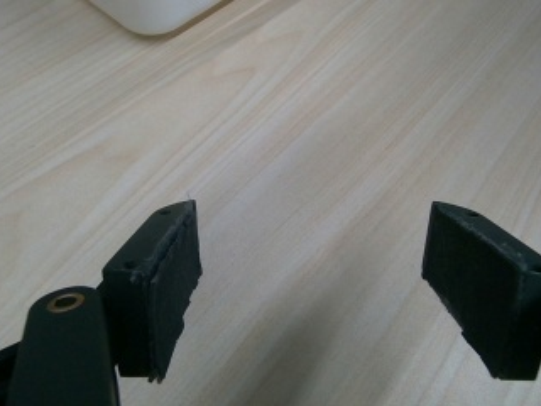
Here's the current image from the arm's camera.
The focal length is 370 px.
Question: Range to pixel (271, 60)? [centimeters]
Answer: About 20.5 cm

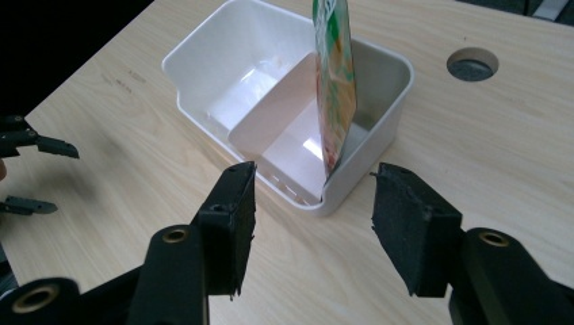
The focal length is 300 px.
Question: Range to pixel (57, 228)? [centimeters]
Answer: About 37.7 cm

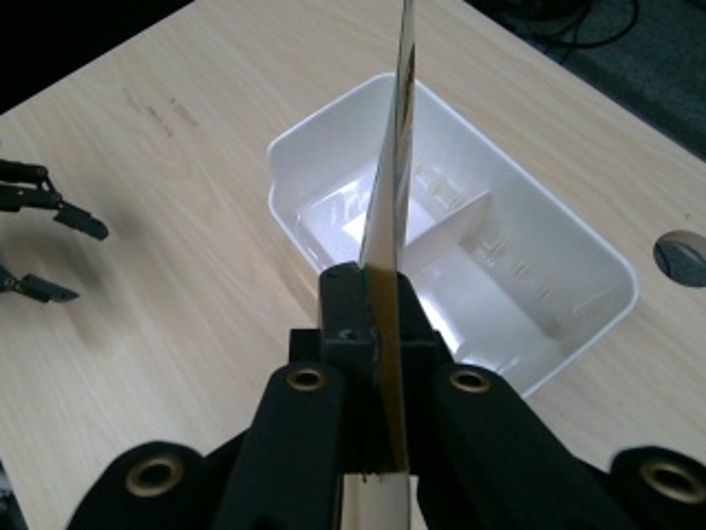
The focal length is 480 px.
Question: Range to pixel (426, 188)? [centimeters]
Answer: About 41.9 cm

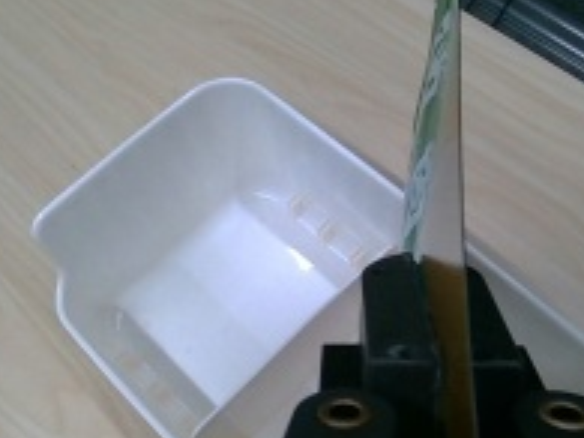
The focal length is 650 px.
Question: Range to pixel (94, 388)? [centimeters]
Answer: About 35.2 cm

